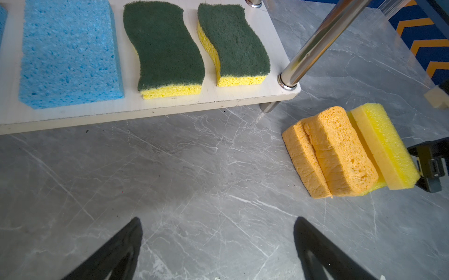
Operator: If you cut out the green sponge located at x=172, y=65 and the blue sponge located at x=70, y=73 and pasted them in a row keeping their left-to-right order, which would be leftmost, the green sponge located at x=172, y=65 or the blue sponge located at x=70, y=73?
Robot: the blue sponge
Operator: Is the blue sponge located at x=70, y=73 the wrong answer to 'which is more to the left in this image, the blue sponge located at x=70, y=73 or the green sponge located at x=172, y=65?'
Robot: no
